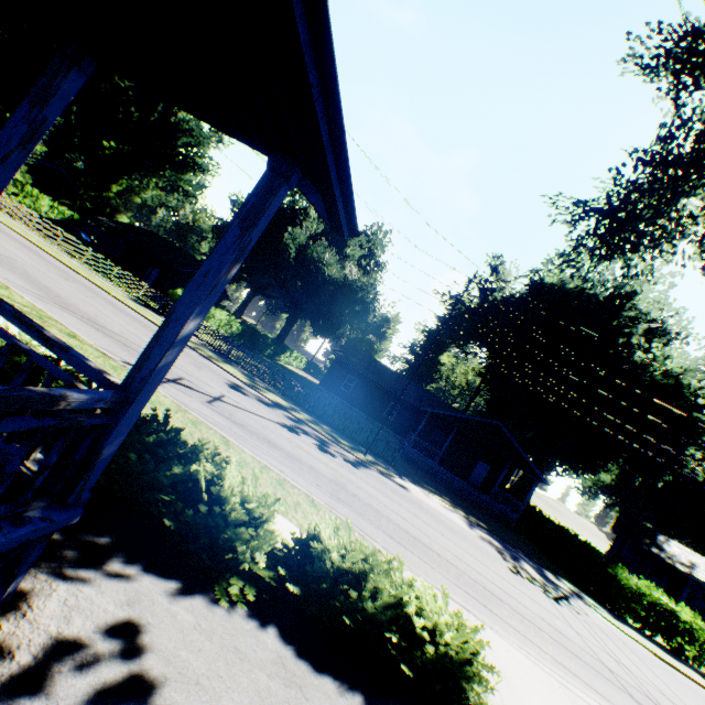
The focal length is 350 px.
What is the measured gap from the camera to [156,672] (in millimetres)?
3166

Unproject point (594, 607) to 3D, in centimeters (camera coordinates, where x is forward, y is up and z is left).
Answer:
(1708, -1235, -1171)

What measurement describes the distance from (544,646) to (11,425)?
39.7 feet

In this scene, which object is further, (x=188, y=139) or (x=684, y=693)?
(x=188, y=139)

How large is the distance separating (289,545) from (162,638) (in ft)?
6.68

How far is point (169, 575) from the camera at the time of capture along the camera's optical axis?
423 centimetres

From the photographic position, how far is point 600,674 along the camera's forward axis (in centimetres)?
949

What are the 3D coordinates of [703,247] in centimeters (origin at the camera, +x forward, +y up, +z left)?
(1290, 385, -1284)

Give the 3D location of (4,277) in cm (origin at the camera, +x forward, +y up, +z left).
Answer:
(1153, 247, 1137)

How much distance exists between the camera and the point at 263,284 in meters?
64.1

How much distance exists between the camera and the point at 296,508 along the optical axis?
7.82 metres

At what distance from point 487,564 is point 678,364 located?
3367 centimetres

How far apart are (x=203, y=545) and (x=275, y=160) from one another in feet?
15.5

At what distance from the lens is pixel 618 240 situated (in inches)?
511

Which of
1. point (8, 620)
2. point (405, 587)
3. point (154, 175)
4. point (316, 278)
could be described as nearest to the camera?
point (8, 620)

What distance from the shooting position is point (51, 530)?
8.70ft

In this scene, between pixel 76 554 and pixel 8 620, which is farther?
pixel 76 554

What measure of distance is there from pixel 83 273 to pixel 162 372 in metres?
23.0

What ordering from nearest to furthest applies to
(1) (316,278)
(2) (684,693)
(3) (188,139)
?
(2) (684,693), (1) (316,278), (3) (188,139)

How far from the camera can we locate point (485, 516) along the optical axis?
83.9 ft

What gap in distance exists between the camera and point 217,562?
15.3ft

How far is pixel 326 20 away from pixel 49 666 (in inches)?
185

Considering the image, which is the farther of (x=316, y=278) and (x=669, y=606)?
(x=316, y=278)
